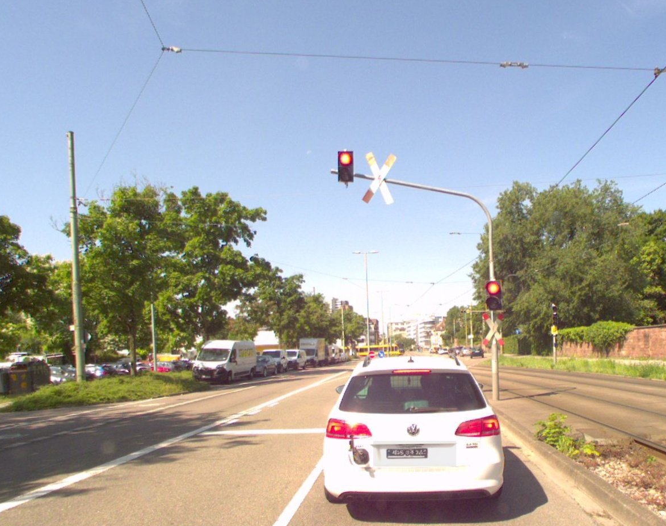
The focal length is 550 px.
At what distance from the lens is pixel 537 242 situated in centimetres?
6009

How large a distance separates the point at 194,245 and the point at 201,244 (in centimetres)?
74

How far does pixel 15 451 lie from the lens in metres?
9.85

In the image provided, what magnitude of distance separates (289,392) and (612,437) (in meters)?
14.2

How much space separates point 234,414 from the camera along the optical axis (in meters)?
13.5

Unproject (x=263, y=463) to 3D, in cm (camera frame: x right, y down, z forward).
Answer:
(-91, 267, 724)

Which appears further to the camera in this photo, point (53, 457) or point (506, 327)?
point (506, 327)

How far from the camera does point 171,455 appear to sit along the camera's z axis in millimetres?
8223

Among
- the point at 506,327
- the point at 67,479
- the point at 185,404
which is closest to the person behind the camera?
the point at 67,479

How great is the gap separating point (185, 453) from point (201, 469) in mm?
1537

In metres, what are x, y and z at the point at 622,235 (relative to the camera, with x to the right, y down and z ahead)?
(27.62, -2.55, 50.41)

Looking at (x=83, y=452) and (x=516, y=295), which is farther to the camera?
(x=516, y=295)

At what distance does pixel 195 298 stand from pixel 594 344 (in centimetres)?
2835

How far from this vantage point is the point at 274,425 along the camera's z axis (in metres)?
11.2

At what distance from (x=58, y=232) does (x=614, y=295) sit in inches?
1711

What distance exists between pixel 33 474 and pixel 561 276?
51275mm

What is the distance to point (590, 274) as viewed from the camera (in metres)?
47.7

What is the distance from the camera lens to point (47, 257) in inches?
2501

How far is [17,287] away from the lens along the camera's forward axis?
2846 centimetres

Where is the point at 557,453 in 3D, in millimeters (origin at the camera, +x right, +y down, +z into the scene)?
(2848, 2351, 6398)

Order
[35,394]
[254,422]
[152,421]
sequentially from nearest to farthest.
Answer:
[254,422], [152,421], [35,394]

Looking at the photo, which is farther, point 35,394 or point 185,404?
point 35,394

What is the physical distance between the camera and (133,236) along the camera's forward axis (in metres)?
25.8
